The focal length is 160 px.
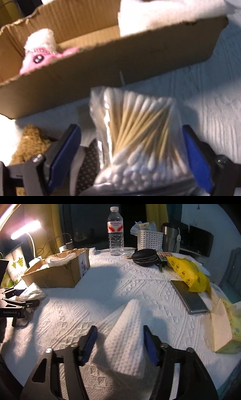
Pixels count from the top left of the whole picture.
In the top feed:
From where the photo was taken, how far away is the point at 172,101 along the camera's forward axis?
4.57 inches

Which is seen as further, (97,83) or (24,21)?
(24,21)

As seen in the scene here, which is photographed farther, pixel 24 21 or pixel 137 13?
pixel 24 21

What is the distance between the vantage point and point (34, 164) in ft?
0.226

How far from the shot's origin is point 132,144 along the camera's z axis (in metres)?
0.090

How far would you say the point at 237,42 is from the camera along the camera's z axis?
0.165 metres

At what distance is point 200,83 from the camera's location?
0.479ft

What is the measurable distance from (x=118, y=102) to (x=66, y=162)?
5.4 centimetres

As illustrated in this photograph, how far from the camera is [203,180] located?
67mm

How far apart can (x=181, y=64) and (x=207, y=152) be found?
103 millimetres

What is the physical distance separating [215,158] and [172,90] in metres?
0.089

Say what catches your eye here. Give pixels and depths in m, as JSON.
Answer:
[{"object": "cardboard box", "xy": [104, 73], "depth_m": 0.129}]

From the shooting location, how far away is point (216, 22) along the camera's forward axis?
0.105 meters

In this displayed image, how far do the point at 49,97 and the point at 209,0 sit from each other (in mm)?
158

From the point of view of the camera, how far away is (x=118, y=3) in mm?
189

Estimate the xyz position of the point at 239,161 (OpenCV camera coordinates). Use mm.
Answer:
(103, 59, 98)

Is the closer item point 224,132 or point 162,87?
point 224,132

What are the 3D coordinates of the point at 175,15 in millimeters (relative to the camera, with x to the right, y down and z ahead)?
(43, -64, 103)
